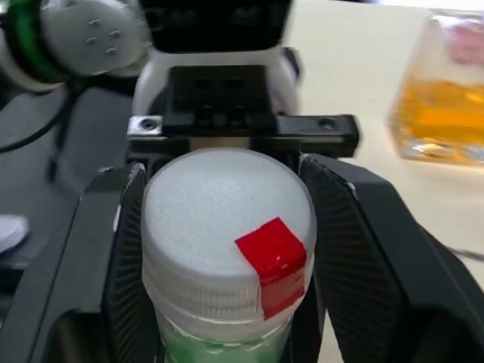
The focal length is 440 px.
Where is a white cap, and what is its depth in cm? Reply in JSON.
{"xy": [212, 196], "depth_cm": 9.0}
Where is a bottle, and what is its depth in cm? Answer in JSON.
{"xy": [230, 224], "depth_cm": 8.5}
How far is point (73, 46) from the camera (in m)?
0.260
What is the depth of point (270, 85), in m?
0.143
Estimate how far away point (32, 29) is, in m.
0.264
